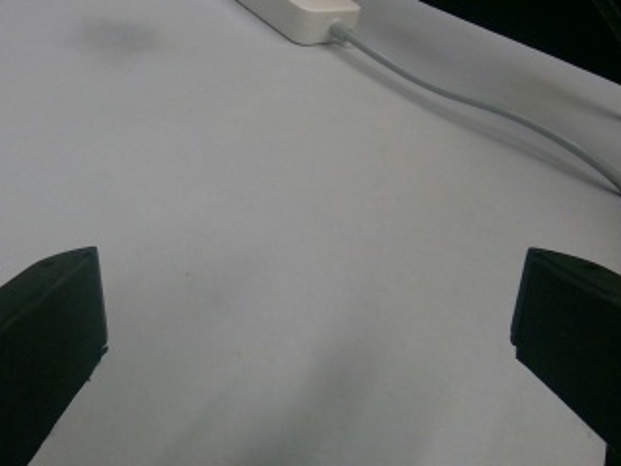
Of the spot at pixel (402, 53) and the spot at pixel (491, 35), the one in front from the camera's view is the spot at pixel (402, 53).
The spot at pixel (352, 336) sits 0.17 m from the camera.
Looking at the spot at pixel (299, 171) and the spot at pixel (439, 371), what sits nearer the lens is the spot at pixel (439, 371).
